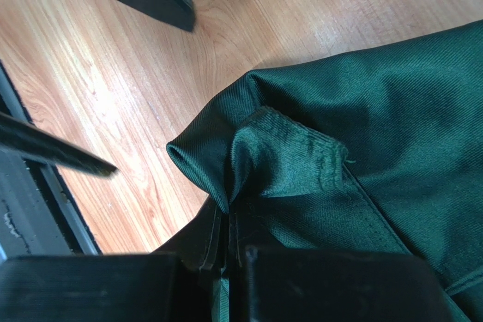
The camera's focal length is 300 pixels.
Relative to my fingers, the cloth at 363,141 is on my right.
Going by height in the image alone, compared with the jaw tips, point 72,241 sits lower.
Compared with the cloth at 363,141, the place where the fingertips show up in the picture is lower.
